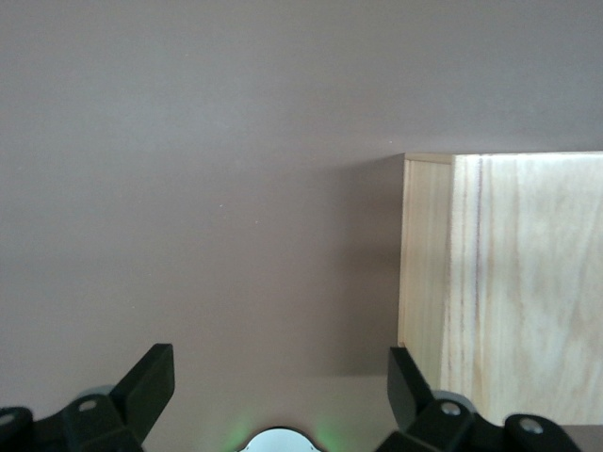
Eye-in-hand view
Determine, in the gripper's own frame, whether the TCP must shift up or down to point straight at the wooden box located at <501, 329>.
Shift down.
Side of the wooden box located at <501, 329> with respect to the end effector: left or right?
Right, judging by the image.
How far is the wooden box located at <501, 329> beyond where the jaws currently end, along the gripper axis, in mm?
265 mm more.
